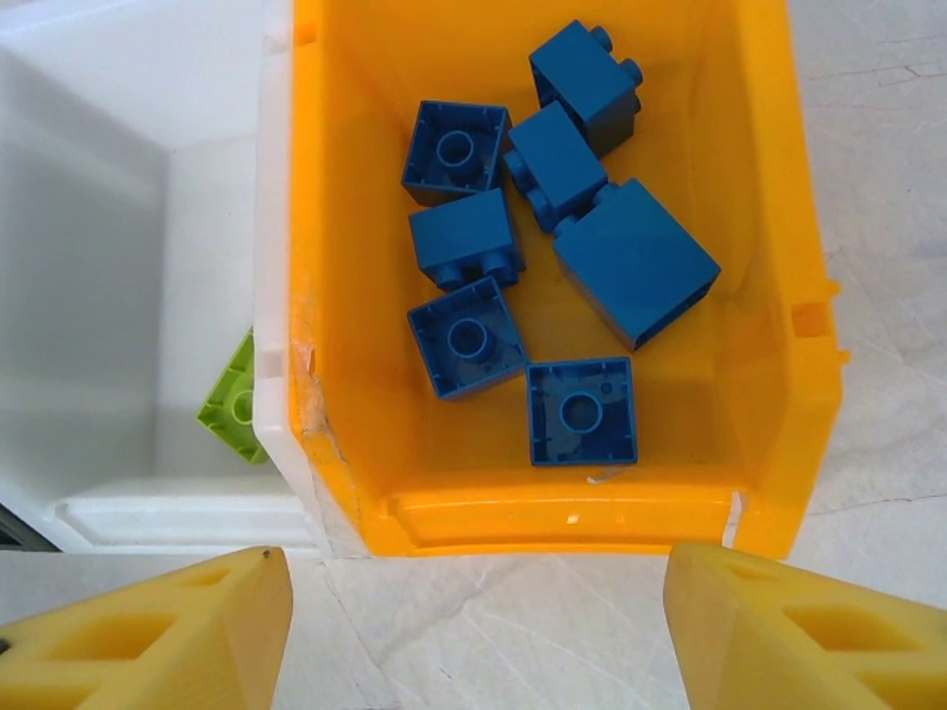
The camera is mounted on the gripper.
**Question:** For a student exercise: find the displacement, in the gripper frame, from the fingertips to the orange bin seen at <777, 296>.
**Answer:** The hand-frame displacement from the fingertips to the orange bin seen at <777, 296> is 6.3 cm to the right, 3.1 cm up and 4.6 cm forward.

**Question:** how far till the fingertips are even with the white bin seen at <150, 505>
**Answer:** The axial distance from the jaws to the white bin seen at <150, 505> is 7.9 cm.

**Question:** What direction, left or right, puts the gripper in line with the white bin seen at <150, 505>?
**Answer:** With respect to the fingers, the white bin seen at <150, 505> is located on the left.

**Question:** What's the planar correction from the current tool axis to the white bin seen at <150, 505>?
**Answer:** In gripper coordinates, pointing the fingers straight at the white bin seen at <150, 505> calls for a shift of 10.5 cm to the left and 5.4 cm down.

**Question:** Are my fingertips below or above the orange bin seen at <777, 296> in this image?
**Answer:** The fingertips appear below the orange bin seen at <777, 296> in the image.

